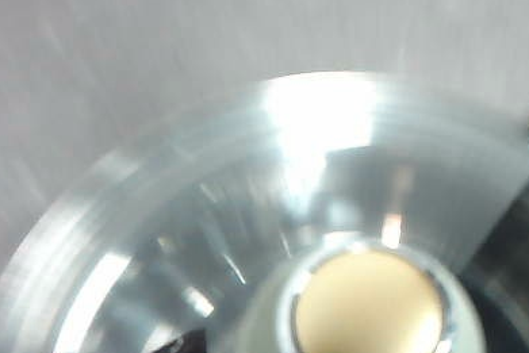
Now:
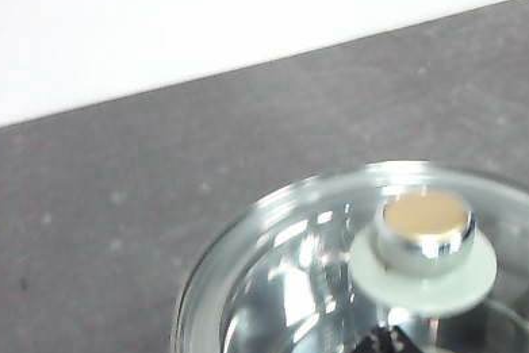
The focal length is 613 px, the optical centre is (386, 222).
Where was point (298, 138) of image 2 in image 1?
out of view
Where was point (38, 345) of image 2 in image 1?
out of view
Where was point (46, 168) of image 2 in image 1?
out of view
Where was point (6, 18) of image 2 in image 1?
out of view
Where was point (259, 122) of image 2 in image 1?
out of view
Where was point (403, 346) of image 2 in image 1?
on the gripper
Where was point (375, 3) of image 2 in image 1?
out of view
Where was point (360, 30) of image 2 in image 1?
out of view
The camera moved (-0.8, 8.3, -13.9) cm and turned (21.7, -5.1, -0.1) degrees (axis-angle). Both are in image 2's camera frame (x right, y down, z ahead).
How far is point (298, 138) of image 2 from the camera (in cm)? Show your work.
Match in image 1: out of view, so can't triangulate
Depth by eye ≈ 67.8 cm
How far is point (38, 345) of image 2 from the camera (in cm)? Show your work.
Match in image 1: out of view, so can't triangulate
Depth by eye ≈ 46.9 cm
